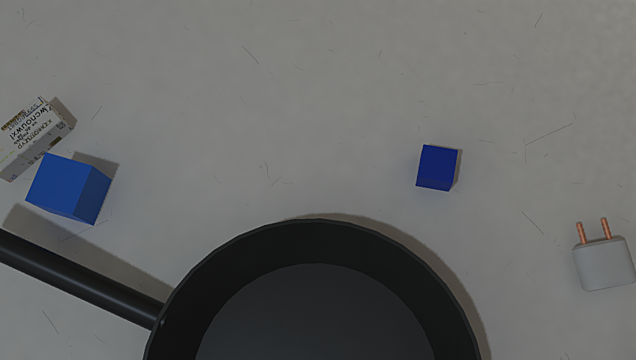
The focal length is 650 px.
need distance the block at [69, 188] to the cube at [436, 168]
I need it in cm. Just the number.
28.4

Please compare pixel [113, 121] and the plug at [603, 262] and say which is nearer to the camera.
plug at [603, 262]

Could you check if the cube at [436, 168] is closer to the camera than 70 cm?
Yes.

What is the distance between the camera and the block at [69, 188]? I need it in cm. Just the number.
50.3

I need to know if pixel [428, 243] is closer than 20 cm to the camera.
No.

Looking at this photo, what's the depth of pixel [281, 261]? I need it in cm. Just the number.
50.7

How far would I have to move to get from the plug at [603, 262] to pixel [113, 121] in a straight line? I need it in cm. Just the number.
41.0

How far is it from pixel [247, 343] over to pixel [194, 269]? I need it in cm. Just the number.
7.4

